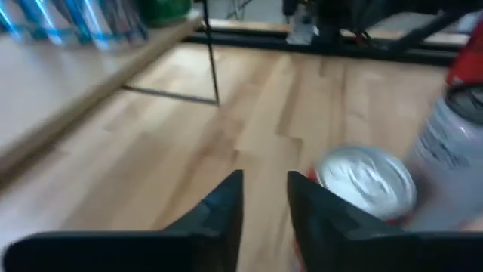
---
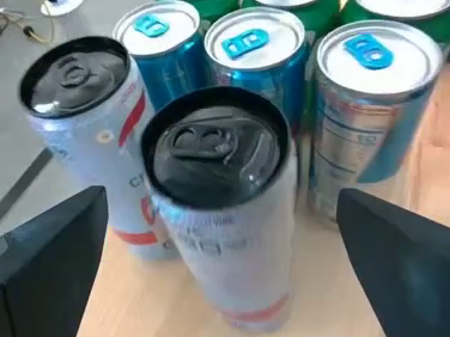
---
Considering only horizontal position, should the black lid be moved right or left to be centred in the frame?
Right.
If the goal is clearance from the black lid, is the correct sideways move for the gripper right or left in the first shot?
Left.
